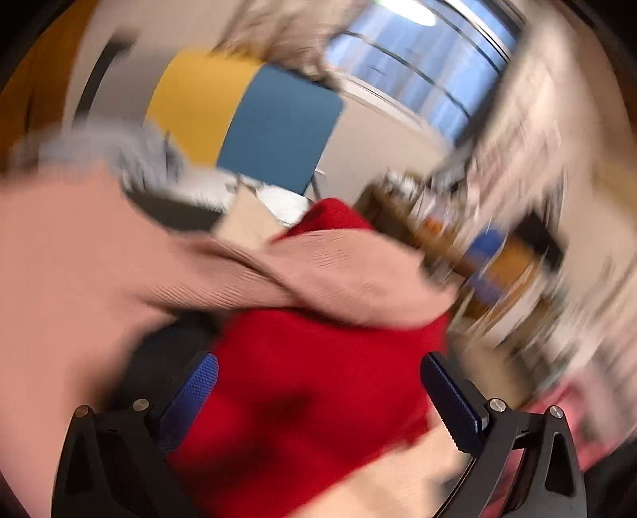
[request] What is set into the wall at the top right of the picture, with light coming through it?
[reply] A window with bars
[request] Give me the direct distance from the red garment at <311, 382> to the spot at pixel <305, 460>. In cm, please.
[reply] 5.6
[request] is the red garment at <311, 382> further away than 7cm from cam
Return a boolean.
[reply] True
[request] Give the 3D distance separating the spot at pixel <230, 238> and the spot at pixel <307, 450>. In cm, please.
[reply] 25.3
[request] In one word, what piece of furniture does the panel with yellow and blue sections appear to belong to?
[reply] Chair
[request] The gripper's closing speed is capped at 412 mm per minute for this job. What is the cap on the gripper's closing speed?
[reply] 412 mm per minute
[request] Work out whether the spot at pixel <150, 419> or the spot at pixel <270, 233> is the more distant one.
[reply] spot at pixel <270, 233>
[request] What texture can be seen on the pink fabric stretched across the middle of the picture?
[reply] It has a fine ribbed knit texture.
